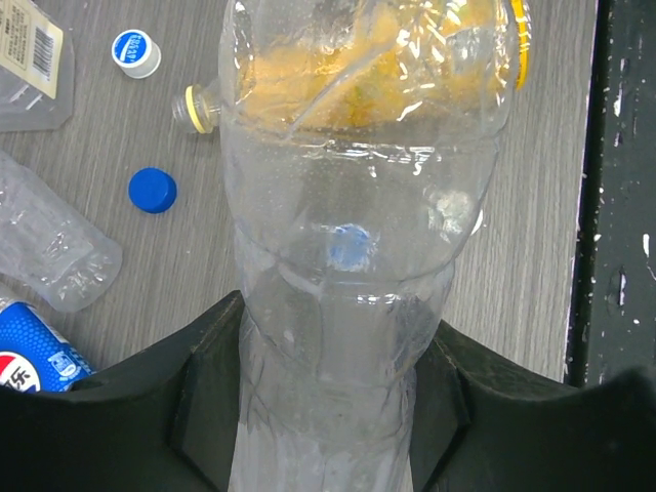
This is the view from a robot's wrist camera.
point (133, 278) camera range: 0.30 metres
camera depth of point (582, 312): 0.28 metres
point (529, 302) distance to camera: 0.28 metres
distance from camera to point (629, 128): 0.29 metres
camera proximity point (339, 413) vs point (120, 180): point (339, 413)
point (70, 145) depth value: 0.32 metres
